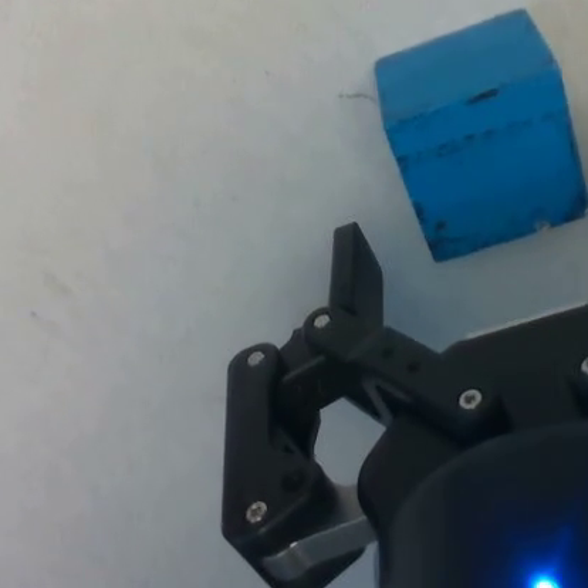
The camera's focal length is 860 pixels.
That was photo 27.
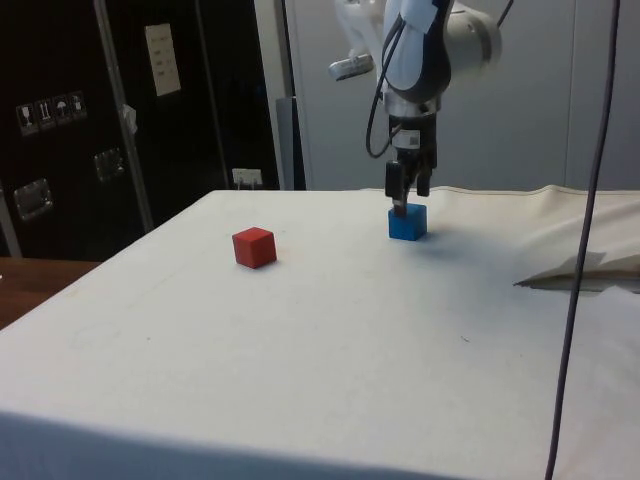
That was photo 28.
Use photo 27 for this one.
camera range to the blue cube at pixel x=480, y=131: 24 cm
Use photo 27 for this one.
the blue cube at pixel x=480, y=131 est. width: 5 cm
